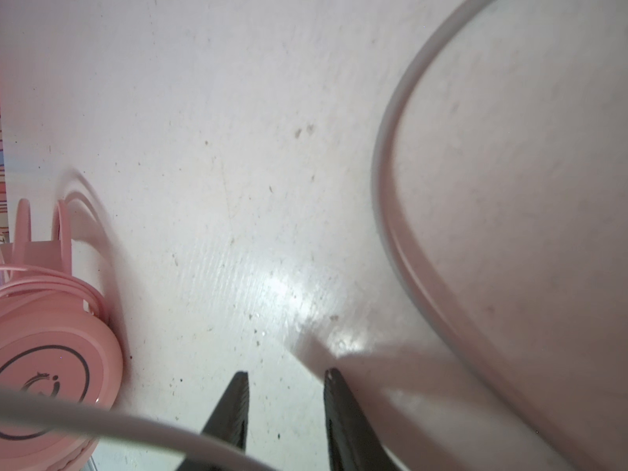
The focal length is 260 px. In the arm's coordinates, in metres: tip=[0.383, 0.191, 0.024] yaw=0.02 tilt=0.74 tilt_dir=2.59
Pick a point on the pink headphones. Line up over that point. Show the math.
Pink headphones: at (44, 347)
Where the gripper would land: (303, 367)
Error right in the image ≈ -0.179 m
Error up in the image ≈ -0.028 m (measured parallel to the ground, though from here the point appears above the landing spot)
Image right, in the arm's axes = (cos(yaw), sin(yaw)) = (cos(0.02), sin(0.02)) = (1.000, 0.020)
Image up, in the arm's axes = (-sin(yaw), cos(yaw)) = (-0.020, 1.000)
Move = error right × image right + error up × image up = -0.179 × (1.000, 0.020) + (-0.028) × (-0.020, 1.000) = (-0.178, -0.032) m
Goal = tip + move = (0.383, 0.191) + (-0.178, -0.032) = (0.205, 0.159) m
Length of the move = √((-0.178)² + (-0.032)²) = 0.181 m
Lined up before moving (within 0.02 m)? 0.181 ≥ 0.02, so no
